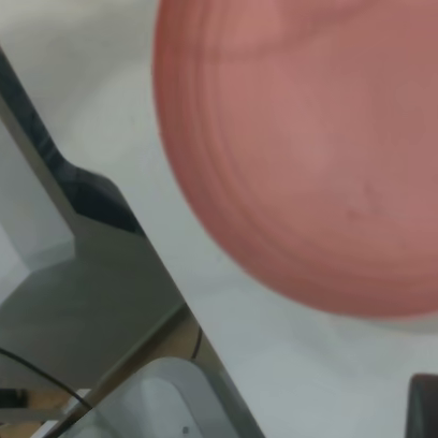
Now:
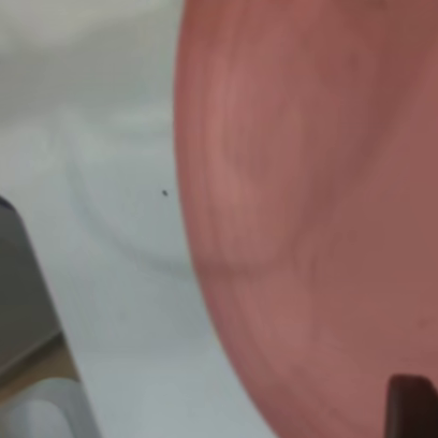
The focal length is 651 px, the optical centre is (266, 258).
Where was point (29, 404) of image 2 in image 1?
[142, 383]
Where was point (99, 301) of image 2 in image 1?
[196, 245]
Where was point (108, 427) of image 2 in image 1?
[223, 352]
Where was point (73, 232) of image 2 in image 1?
[163, 190]
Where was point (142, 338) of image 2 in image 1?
[240, 270]
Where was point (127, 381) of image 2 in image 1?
[233, 309]
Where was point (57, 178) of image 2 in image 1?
[142, 147]
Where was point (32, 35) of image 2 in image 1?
[99, 27]
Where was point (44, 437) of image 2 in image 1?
[160, 411]
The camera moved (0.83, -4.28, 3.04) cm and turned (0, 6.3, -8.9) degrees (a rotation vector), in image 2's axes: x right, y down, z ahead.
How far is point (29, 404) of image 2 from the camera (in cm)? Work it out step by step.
Same point in image 1: (142, 383)
Lens distortion: small
Without the rotation = (142, 383) rotated by (0, -6.3, 8.9) degrees = (48, 360)
Disparity in y = 360 − 404 = -44 px
Pixels from centre = 360 − 258 = 102 px
Depth = (focal length × move down − pixels from centre × move ahead) ÷ disparity = (651 × (-4.28) − 102 × 3.04) ÷ (-44) = (-2786.28 − 310.08) ÷ (-44) = -3096.36 ÷ (-44) = 70.4 cm
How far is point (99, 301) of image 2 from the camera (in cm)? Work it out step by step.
Same point in image 1: (196, 245)
Lens distortion: small
Without the rotation = (196, 245) rotated by (0, -6.3, 8.9) degrees = (126, 228)
Disparity in y = 228 − 301 = -73 px
Pixels from centre = 228 − 258 = -30 px
Depth = (focal length × move down − pixels from centre × move ahead) ÷ disparity = (651 × (-4.28) − (-30) × 3.04) ÷ (-73) = (-2786.28 − (-91.2)) ÷ (-73) = -2695.08 ÷ (-73) = 36.9 cm
